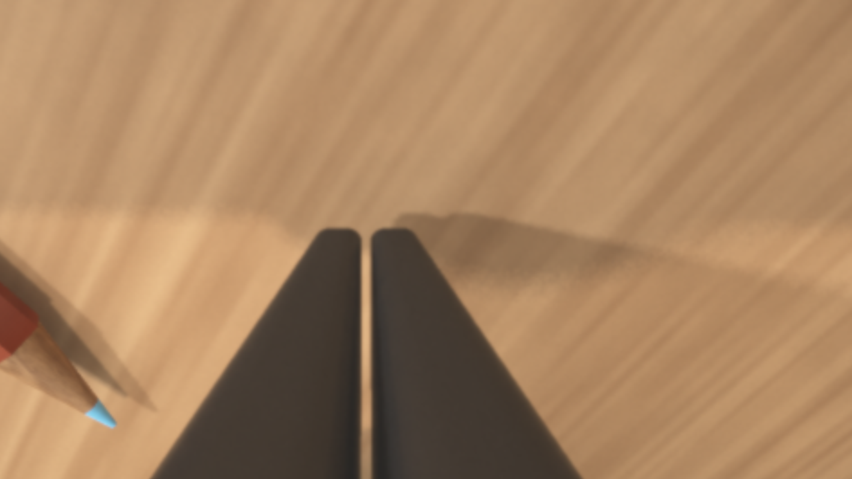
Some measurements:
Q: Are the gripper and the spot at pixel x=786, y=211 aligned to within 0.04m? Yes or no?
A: No
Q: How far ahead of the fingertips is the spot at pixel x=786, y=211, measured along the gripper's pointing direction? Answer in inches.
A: ~0.3in
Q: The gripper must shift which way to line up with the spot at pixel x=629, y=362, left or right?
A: Right
